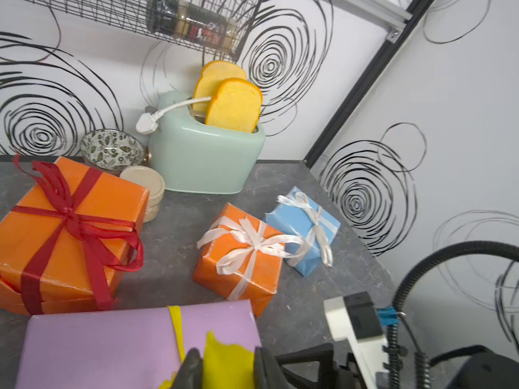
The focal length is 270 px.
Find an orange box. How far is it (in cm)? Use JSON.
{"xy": [115, 195], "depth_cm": 39.8}
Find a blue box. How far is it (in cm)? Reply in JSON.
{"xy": [290, 219], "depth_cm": 55.7}
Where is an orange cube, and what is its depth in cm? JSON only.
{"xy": [265, 285], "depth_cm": 43.4}
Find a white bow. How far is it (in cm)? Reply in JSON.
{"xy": [250, 239], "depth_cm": 47.0}
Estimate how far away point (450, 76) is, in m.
0.602
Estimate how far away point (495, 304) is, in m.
0.557
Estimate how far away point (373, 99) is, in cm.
74.8
